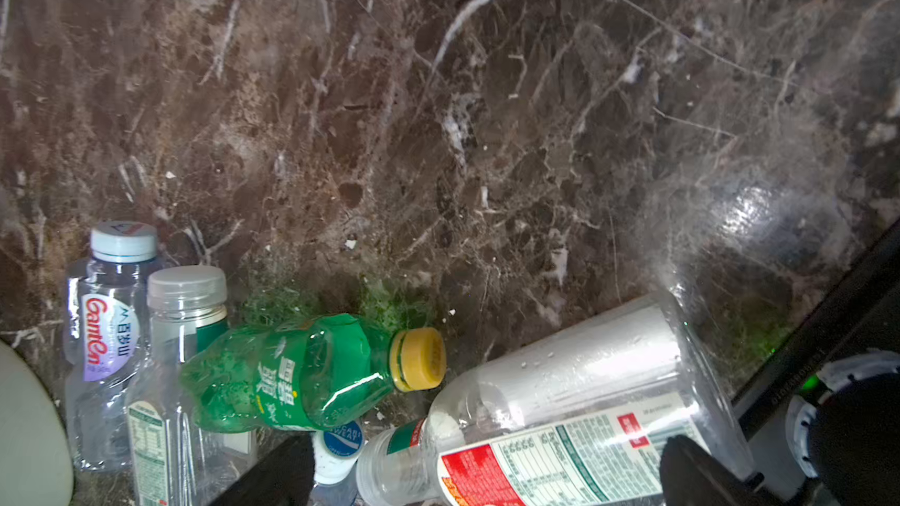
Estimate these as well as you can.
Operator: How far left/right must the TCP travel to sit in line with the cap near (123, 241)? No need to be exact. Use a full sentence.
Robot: Seen from the wrist camera, the cap near (123, 241) is offset from the fingertips by 24 cm left.
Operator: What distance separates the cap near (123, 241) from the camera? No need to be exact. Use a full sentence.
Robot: The z-distance from the camera to the cap near (123, 241) is 23 cm.
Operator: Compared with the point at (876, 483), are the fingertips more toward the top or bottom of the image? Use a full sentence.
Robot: The fingertips are closer to the top edge than the point at (876, 483).
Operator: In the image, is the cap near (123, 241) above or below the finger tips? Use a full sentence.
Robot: The cap near (123, 241) appears above the finger tips in the image.
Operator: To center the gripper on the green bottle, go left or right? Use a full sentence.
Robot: Relative to my fingers, the green bottle is on my left.
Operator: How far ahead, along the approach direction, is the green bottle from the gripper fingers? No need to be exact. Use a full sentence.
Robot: In the gripper's forward direction, the gap from the tips to the green bottle measures 7 cm.
